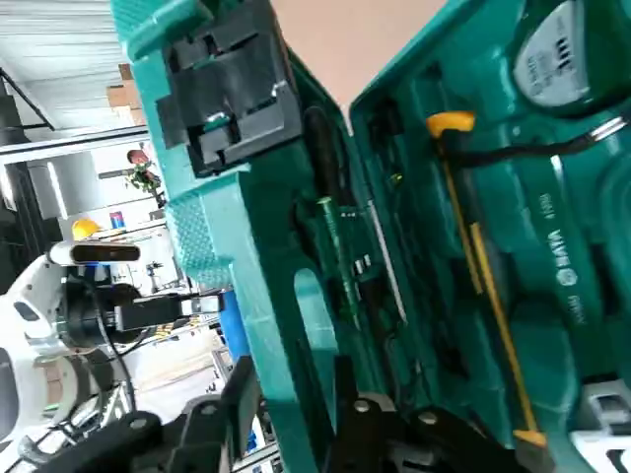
Input: what in-plane offset gets the end effector aligned with the green toolbox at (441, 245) in the wrist cam view
In inches, please. Answer in a sentence.
Output: The move is 4.1 inches to the right and 1.3 inches up.
Input: How far does the hand need to go straight ahead to be even with the green toolbox? In inches, please. Tell me briefly.
Output: Roughly 5.8 inches.
